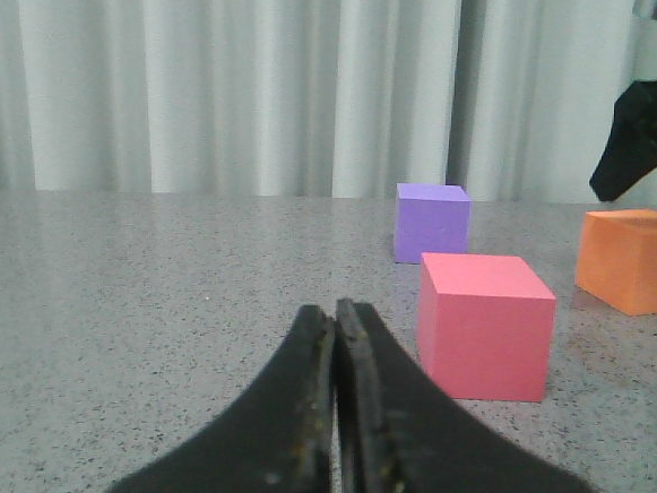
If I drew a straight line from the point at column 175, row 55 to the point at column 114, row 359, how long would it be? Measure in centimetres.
44.6

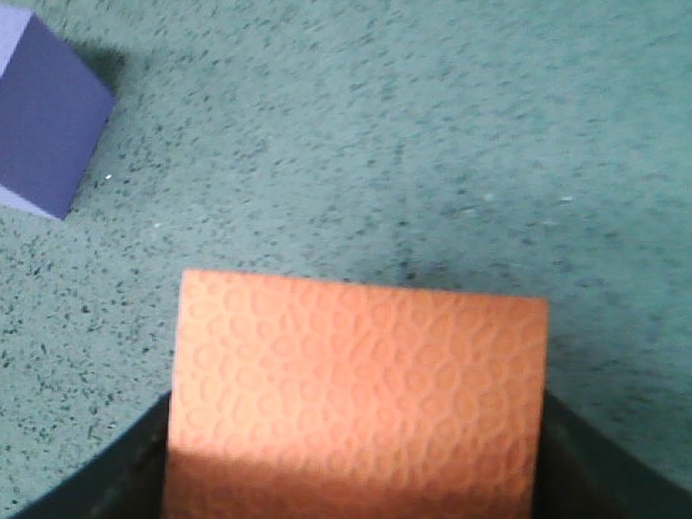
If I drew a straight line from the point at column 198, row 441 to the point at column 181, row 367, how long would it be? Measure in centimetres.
1.1

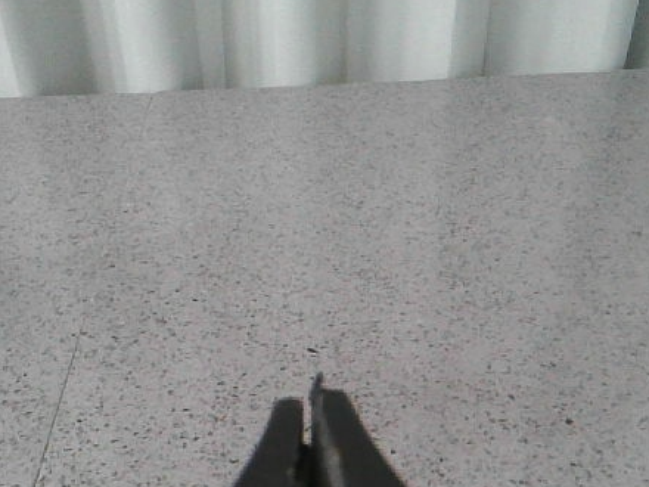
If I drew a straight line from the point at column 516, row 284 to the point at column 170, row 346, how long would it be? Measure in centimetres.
19.9

